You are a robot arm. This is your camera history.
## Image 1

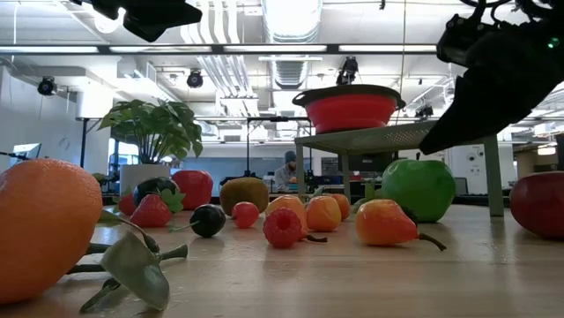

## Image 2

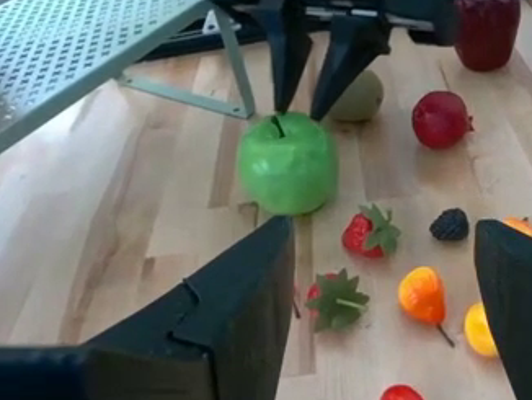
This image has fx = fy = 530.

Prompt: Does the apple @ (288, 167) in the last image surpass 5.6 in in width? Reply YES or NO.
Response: NO.

